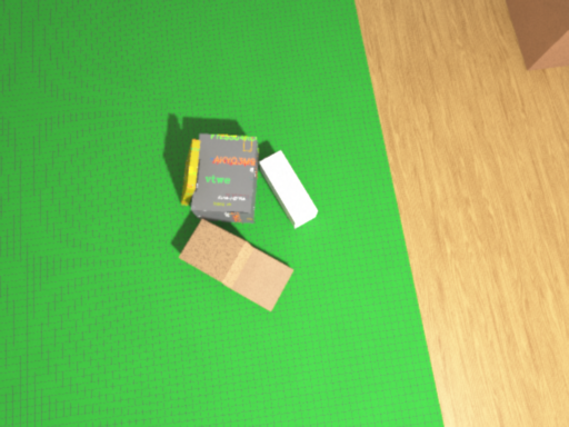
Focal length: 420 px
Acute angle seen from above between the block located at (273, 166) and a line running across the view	60°
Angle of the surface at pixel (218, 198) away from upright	90°
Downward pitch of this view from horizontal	77°
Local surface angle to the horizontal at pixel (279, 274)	0°
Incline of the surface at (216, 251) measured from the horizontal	16°
